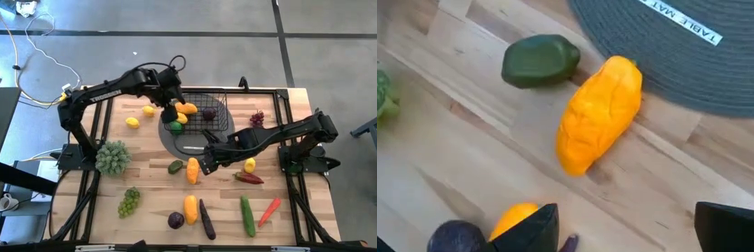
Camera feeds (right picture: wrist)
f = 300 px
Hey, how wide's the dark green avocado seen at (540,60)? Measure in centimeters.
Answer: Close to 4.6 centimeters.
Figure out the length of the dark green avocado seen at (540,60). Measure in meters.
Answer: Approximately 0.072 meters.
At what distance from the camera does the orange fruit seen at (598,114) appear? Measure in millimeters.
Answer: Approximately 250 millimeters.
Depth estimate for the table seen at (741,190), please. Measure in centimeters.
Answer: About 26.7 centimeters.
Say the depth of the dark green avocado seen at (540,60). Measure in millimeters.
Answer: About 266 millimeters from the camera.
